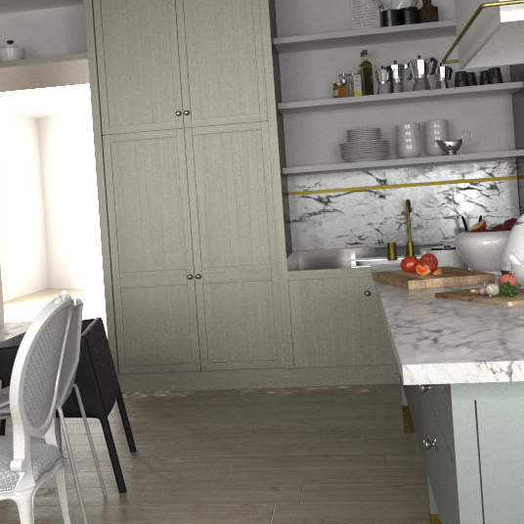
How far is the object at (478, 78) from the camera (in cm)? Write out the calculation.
Endpoints: (454, 79), (501, 74)
Real span ≈ 27.0 cm
Apparent span = √((501 - 454)² + (79 - 74)²) = 47 px
Focal length ≈ 870 px
Distance = focal length × real span / apparent span = 870 × 27.0 / 47 = 499.8 cm
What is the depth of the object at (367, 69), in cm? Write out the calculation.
Endpoints: (363, 49), (369, 94)
Real span ≈ 26.5 cm
Apparent span = √((369 - 363)² + (94 - 49)²) = 45 px
Distance = focal length × real span / apparent span = 870 × 26.5 / 45 = 512.3 cm
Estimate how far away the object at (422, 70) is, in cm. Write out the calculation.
Endpoints: (419, 55), (419, 89)
Real span ≈ 19.5 cm
Apparent span = 89 - 55 = 34 px
Distance = focal length × real span / apparent span = 870 × 19.5 / 34 = 499.0 cm
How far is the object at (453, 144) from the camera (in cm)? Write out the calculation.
Endpoints: (434, 142), (471, 135)
Real span ≈ 21.4 cm
Apparent span = √((471 - 434)² + (142 - 135)²) = 38 px
Distance = focal length × real span / apparent span = 870 × 21.4 / 38 = 489.9 cm
